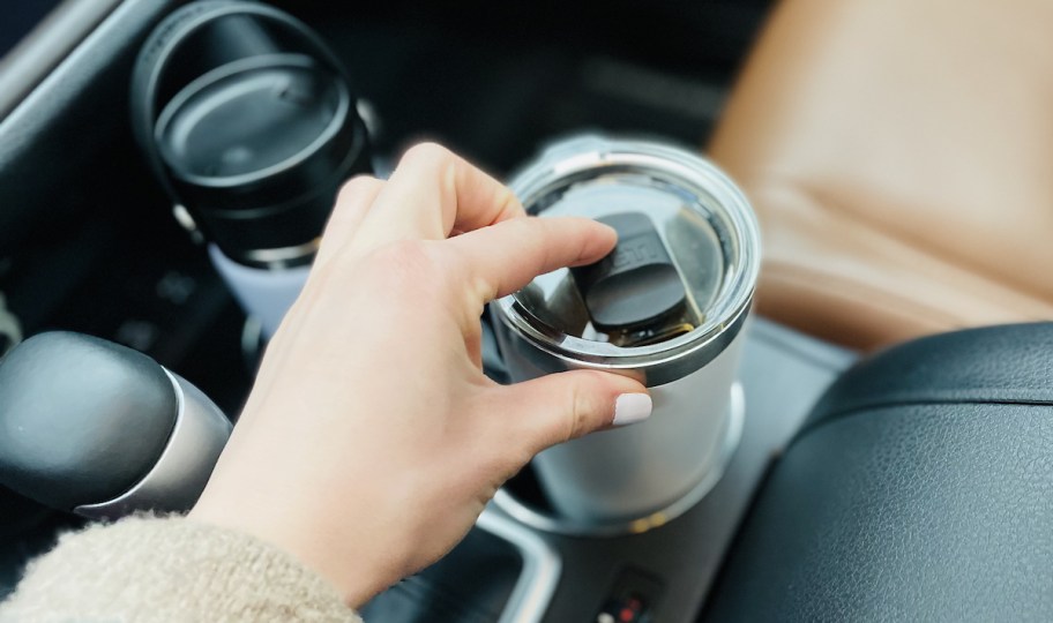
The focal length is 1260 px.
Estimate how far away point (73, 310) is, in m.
0.541
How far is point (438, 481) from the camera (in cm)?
39.4
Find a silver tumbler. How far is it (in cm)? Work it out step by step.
Position in the image: (636, 327)
Endpoints: (626, 531), (647, 143)
Apparent size = √((647 − 626)² + (531 − 143)²) = 389 px
True size ≈ 14.5 cm
Distance = focal length × true size ÷ apparent size = 1260 × 14.5 ÷ 389 = 47.0 cm
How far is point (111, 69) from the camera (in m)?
0.534
